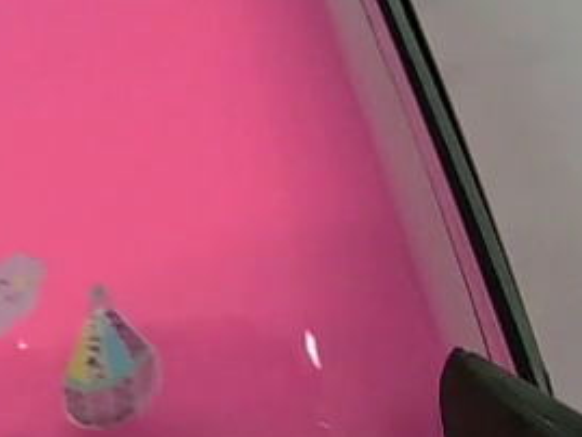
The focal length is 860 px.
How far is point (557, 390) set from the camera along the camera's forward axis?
14.44 inches

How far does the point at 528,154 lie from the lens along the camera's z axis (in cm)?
42.5

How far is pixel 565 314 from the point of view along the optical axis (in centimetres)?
38.1

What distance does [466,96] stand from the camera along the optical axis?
17.87 inches

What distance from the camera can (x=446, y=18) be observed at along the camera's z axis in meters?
0.482

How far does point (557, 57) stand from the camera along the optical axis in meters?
0.447

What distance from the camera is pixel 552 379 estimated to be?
370 millimetres

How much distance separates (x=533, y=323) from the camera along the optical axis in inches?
15.10

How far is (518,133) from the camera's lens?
0.433 m
